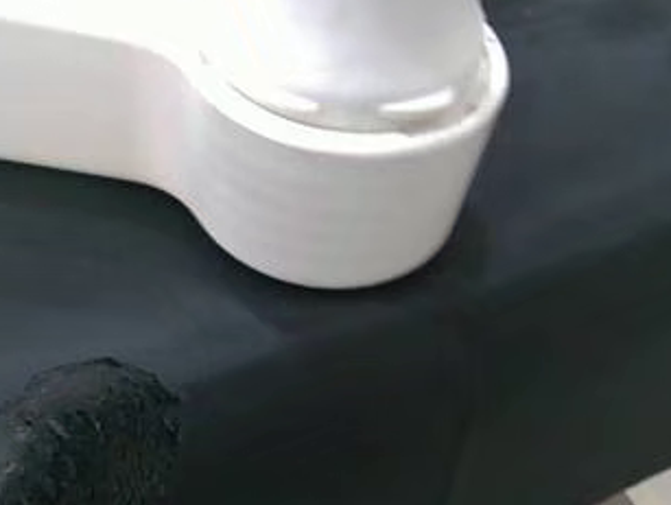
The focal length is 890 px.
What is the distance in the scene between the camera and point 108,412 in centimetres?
8.5

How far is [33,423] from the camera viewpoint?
76 mm

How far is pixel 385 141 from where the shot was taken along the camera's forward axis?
147mm

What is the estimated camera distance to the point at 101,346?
15.3 centimetres

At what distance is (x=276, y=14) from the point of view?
0.148 metres

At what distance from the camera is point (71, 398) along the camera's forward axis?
0.083 metres

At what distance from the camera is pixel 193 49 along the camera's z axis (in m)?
0.162

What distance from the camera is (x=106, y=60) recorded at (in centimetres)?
16.2
